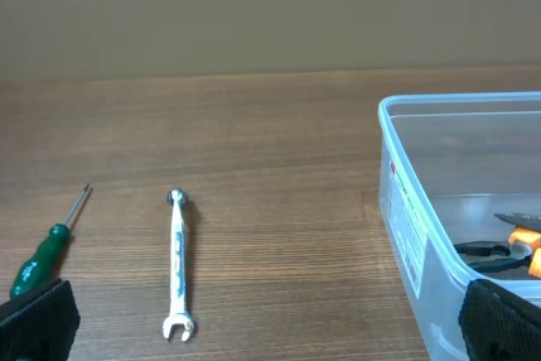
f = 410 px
Left or right of the claw is the green-handled screwdriver? Answer: Left
Straight-line distance, gripper fingertips to the wrench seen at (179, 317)? Answer: 0.199m
From the tips of the fingers, how far forward along the approach axis is the green-handled screwdriver? Answer: 0.159m
